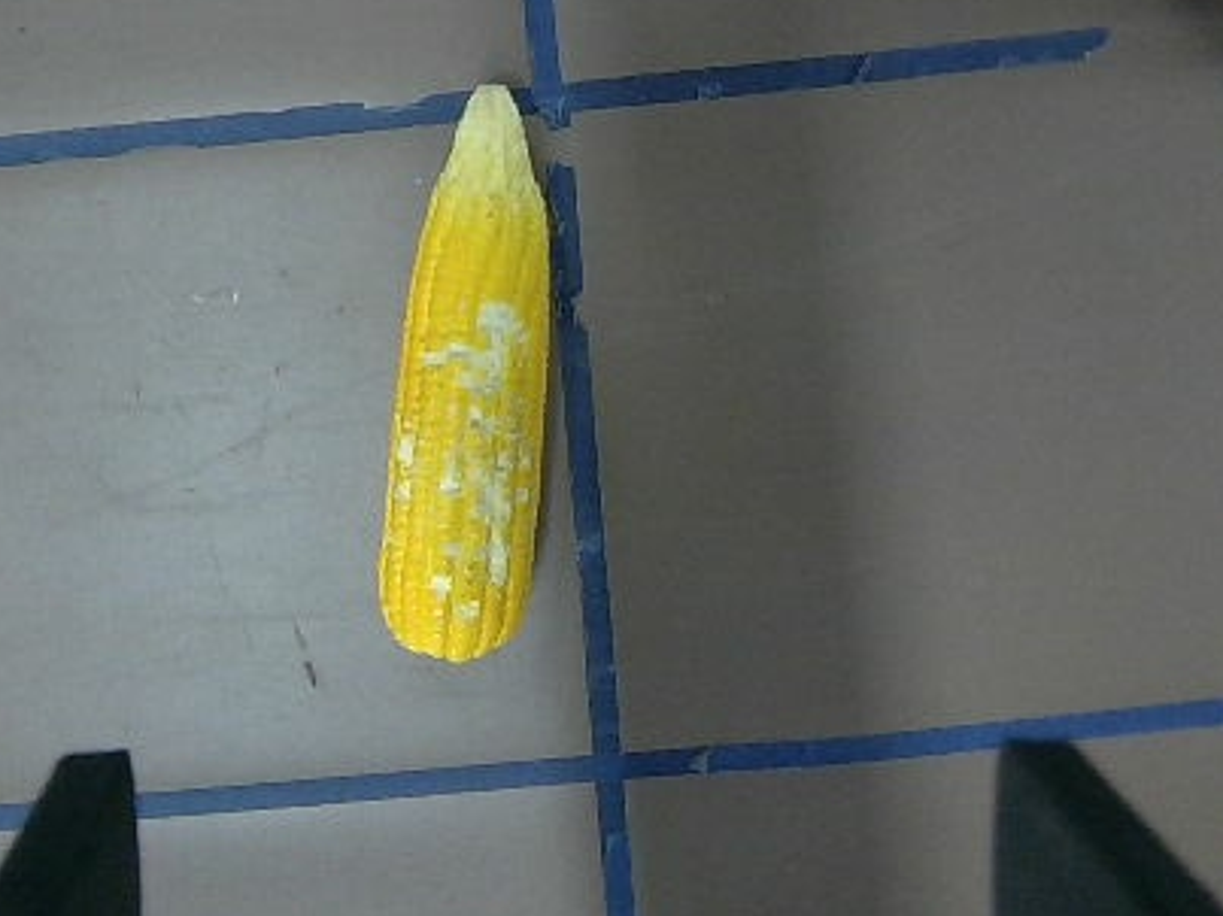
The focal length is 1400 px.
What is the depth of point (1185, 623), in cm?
49.7
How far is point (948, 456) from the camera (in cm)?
49.1
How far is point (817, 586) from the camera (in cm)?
49.9
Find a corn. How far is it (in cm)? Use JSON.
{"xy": [468, 429], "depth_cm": 44.4}
